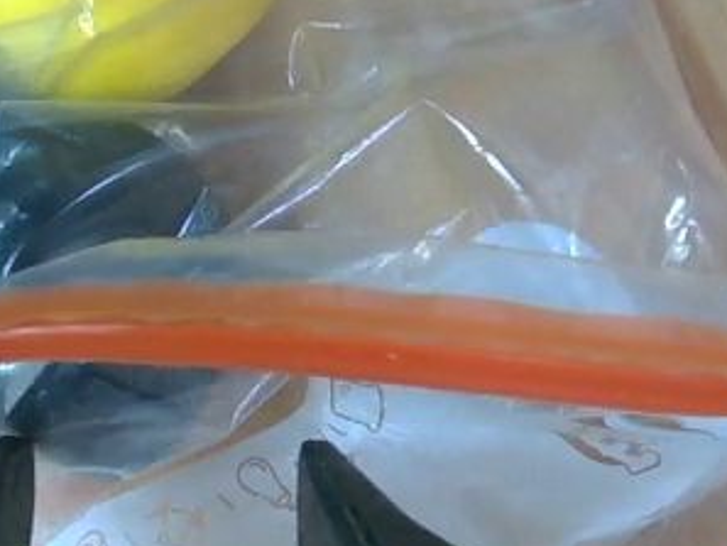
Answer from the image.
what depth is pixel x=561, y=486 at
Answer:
Roughly 179 millimeters from the viewpoint.
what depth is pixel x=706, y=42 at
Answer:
Roughly 175 millimeters from the viewpoint.
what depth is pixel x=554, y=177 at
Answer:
Roughly 180 millimeters from the viewpoint.
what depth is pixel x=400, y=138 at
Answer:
Roughly 182 millimeters from the viewpoint.
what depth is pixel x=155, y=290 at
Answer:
Roughly 135 millimeters from the viewpoint.
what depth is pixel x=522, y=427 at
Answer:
Roughly 178 millimeters from the viewpoint.
